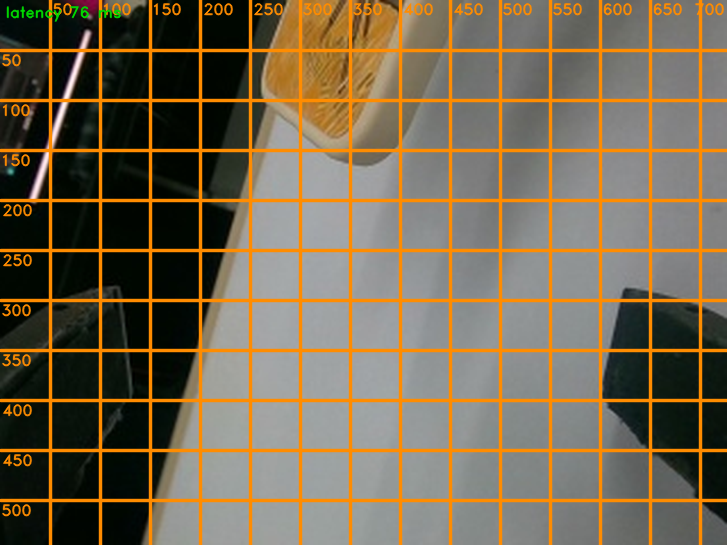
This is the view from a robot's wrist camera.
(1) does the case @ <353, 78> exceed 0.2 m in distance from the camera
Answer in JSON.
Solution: {"result": false}
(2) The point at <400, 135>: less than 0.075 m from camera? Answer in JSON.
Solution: {"result": false}
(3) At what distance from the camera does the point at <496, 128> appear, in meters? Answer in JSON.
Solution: {"result_m": 0.202}
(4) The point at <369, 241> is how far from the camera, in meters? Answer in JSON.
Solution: {"result_m": 0.254}
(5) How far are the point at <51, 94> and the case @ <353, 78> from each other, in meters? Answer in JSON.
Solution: {"result_m": 1.565}
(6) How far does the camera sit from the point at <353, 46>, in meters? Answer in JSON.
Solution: {"result_m": 0.120}
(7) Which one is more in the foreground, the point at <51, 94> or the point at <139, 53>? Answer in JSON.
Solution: {"result": "point at <139, 53>"}
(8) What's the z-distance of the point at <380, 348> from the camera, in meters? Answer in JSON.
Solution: {"result_m": 0.225}
